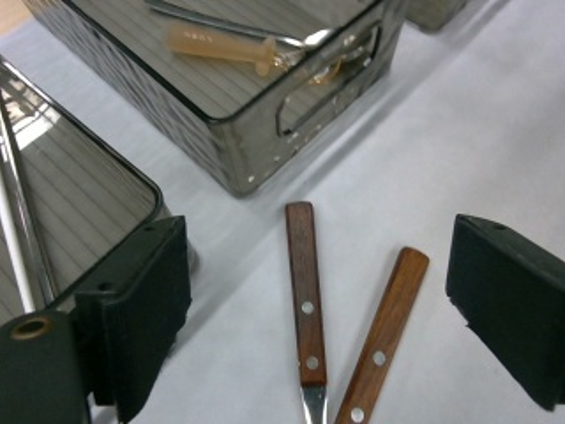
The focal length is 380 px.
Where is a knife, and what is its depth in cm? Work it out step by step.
Position in the image: (406, 274)
Endpoints: (369, 334), (396, 344)
Apparent size = sqrt((396 - 369)^2 + (344 - 334)^2) = 29 px
Physical size: about 1.4 cm
Depth = focal length * physical size / apparent size = 380 * 1.4 / 29 = 18.3 cm
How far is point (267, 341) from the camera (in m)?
0.20
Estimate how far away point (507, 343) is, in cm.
8.1
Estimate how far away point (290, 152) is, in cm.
23.4
